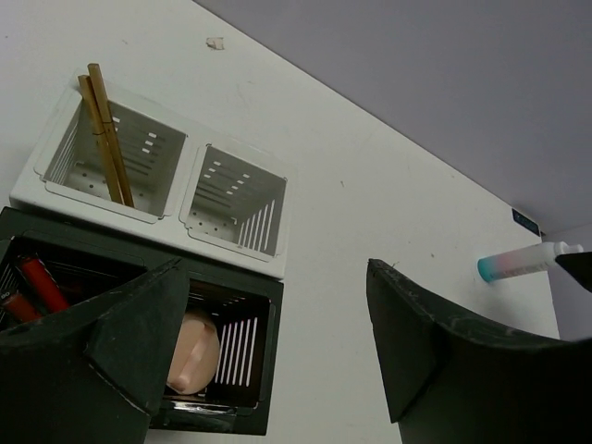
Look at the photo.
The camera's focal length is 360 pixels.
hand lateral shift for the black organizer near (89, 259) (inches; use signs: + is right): -4.8
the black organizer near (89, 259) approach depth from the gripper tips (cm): 4.7
